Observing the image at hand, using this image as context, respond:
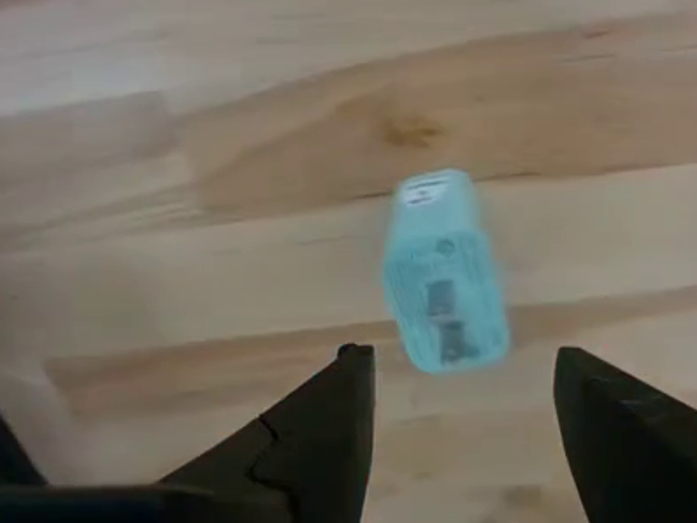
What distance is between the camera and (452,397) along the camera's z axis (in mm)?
220

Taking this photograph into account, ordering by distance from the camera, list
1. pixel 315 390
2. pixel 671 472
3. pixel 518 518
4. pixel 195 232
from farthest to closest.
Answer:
1. pixel 518 518
2. pixel 195 232
3. pixel 315 390
4. pixel 671 472

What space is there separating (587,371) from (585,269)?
0.353 ft

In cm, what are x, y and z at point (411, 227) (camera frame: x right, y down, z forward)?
(1.7, -0.9, 15.0)

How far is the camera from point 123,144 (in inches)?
7.39

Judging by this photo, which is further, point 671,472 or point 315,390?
point 315,390

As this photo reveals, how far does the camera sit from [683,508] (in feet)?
0.197

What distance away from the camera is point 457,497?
248 mm

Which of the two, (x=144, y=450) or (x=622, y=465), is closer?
(x=622, y=465)

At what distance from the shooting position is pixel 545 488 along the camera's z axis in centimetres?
23.9

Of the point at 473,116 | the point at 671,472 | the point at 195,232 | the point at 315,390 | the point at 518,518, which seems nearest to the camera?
the point at 671,472

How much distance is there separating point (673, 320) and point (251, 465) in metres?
0.179

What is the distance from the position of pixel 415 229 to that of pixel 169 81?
0.088 metres

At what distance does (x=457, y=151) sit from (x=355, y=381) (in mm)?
105

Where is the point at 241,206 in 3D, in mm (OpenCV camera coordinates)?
(-34, -18, 193)

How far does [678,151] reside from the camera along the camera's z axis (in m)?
0.162

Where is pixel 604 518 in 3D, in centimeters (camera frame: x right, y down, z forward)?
(3.8, 3.9, 8.0)

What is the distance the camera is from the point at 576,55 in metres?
0.154

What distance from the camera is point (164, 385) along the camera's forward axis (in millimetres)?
237

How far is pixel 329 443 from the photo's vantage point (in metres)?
0.071

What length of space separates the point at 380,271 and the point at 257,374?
0.069 meters

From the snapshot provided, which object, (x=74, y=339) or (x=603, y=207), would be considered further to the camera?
(x=74, y=339)

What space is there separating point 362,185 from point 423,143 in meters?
0.024
